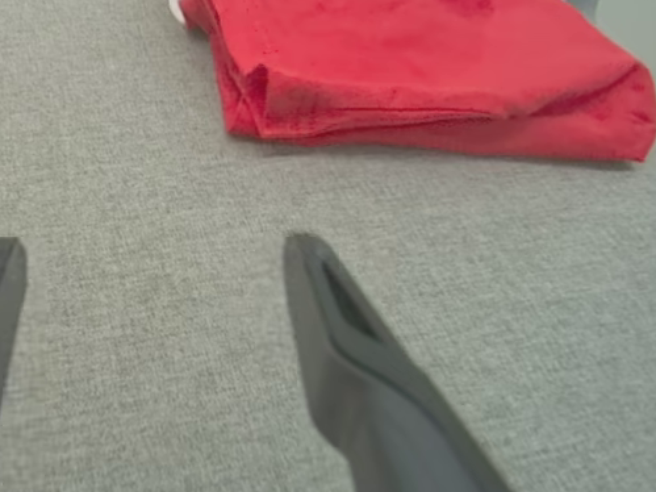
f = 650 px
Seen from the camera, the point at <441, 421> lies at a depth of 8 centimetres.
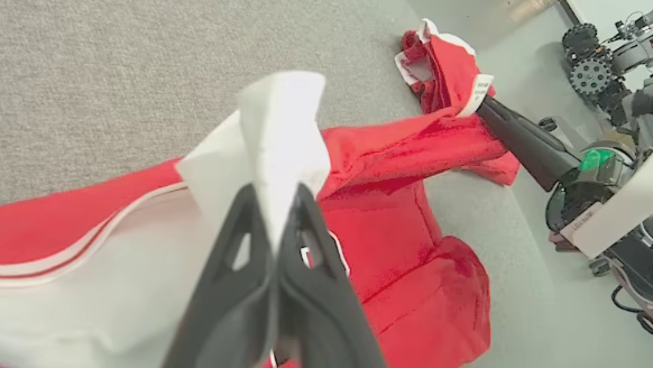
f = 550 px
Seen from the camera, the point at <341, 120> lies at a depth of 40 centimetres.
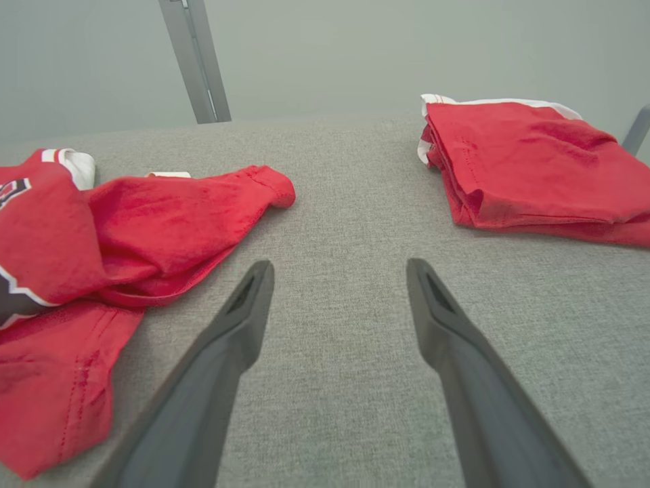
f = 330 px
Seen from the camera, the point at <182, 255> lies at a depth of 19 centimetres.
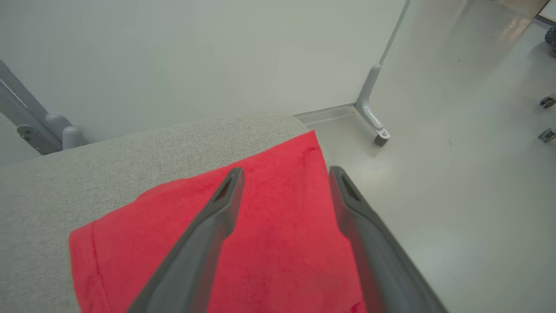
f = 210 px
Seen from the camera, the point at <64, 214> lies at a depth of 21 centimetres.
